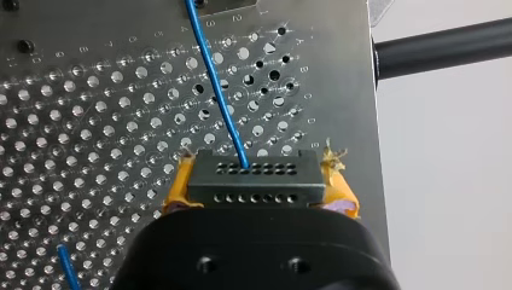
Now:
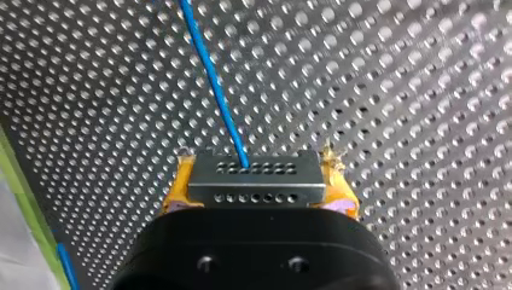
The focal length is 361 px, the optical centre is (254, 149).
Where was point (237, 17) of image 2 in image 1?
out of view
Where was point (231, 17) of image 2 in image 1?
out of view
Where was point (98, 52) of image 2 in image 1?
out of view
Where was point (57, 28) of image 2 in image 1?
out of view
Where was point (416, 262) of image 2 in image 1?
out of view
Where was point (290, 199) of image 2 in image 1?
moved
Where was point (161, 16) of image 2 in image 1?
out of view
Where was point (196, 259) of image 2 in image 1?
on the gripper
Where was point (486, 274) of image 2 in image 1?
out of view
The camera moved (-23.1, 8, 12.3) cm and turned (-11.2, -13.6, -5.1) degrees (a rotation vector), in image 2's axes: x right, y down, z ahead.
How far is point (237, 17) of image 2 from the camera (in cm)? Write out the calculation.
In image 1: out of view, so can't triangulate
Depth by eye ≈ 29.5 cm
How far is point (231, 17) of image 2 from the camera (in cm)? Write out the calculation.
In image 1: out of view, so can't triangulate
Depth by eye ≈ 29.6 cm
